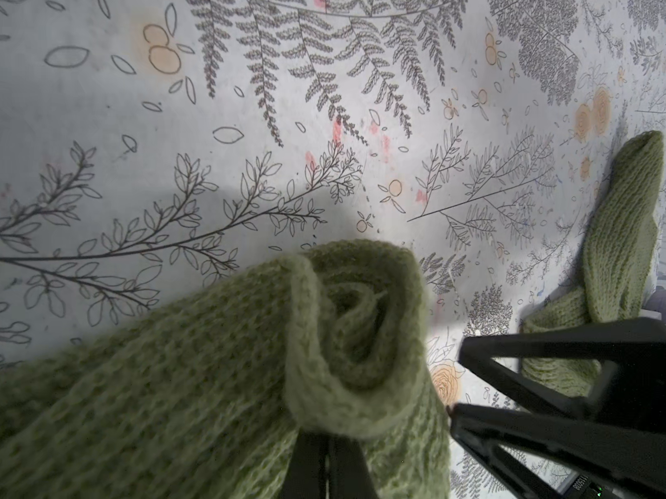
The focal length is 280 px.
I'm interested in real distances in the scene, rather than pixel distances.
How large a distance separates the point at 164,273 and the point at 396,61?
5.29 inches

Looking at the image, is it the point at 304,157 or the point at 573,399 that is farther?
the point at 573,399

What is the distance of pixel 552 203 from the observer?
24.1 cm

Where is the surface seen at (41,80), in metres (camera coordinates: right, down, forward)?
(-0.079, -0.043, 0.073)

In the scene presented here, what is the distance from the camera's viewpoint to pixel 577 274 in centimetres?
28.8

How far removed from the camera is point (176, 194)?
9.3cm

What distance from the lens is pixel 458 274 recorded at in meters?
0.18

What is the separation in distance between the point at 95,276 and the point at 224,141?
0.190 feet

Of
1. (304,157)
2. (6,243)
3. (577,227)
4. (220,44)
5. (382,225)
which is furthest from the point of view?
(577,227)

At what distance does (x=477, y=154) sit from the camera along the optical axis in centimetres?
17.8

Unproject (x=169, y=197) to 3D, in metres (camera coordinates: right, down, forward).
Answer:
(-0.055, -0.016, 0.092)

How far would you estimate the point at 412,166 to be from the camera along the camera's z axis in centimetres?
15.0

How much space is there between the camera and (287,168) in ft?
0.37

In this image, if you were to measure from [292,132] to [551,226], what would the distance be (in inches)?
9.44

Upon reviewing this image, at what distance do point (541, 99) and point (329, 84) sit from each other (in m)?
0.18

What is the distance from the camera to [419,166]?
15.3cm

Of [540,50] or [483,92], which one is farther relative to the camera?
[540,50]

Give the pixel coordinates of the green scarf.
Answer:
(220, 380)
